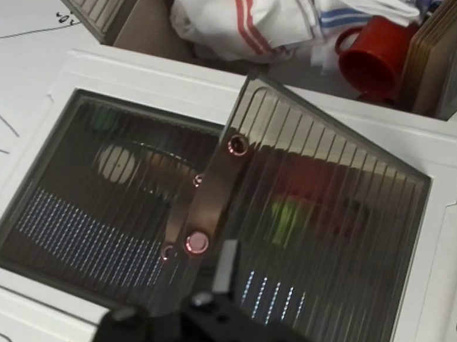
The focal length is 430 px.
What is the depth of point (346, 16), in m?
0.57
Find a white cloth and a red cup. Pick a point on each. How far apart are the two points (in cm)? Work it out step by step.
White cloth: pixel (249, 27), depth ≈ 60.0 cm
Red cup: pixel (370, 63), depth ≈ 58.2 cm
Difference in the image plane ≈ 17.2 cm
Depth difference = 60.0 - 58.2 = 1.8 cm
Total distance = √(difference in the image plane² + depth difference²) = √(17.2² + 1.8²) = 17.3 cm
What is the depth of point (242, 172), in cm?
43.1
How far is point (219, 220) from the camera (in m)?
0.41
